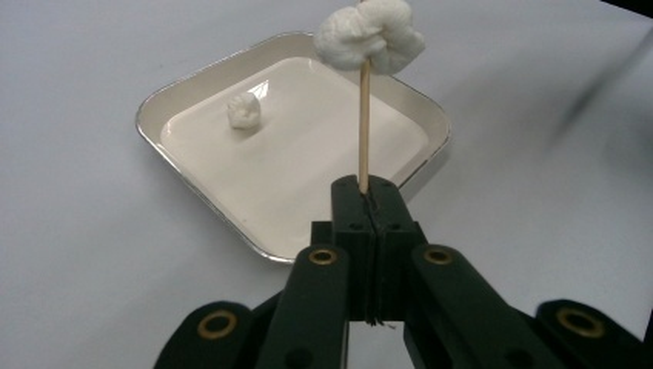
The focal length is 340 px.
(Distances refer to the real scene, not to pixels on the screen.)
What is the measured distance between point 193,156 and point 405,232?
0.522ft

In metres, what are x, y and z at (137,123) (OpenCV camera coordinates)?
(-0.106, -0.034, 0.187)

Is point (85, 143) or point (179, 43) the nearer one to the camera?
point (85, 143)

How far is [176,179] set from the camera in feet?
0.625

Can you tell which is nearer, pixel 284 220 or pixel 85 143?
pixel 284 220

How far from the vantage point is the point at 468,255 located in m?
0.177

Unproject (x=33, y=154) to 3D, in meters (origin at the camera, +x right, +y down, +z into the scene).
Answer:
(-0.171, -0.018, 0.193)

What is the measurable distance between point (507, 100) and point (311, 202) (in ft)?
0.595

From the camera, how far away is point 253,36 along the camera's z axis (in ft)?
0.929

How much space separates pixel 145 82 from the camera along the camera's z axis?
0.781ft

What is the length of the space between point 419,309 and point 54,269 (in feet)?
0.562

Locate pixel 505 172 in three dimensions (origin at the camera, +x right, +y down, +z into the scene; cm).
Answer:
(11.5, -0.8, 21.4)

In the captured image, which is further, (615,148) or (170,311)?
(615,148)

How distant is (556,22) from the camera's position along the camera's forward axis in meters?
0.343

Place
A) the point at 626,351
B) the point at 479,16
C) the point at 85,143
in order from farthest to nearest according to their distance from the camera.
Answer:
the point at 479,16, the point at 85,143, the point at 626,351

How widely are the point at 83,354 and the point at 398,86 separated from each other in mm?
224

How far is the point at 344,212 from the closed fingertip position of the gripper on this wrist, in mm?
27

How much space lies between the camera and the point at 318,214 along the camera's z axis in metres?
0.183

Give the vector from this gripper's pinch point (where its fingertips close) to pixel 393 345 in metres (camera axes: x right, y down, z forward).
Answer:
(0.020, 0.064, 0.034)

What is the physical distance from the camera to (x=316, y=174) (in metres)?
0.198

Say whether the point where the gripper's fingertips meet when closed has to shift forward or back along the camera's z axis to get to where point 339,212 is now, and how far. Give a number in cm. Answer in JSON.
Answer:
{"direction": "back", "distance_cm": 2.6}

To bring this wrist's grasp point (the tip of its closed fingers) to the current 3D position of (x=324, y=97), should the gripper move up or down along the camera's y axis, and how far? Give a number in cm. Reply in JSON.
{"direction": "up", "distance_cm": 7.0}

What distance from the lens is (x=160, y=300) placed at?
0.151m

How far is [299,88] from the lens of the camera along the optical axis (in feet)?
0.799

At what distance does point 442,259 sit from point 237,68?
0.697 ft

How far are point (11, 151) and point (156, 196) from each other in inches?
3.68

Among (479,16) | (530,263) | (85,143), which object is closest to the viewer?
(530,263)
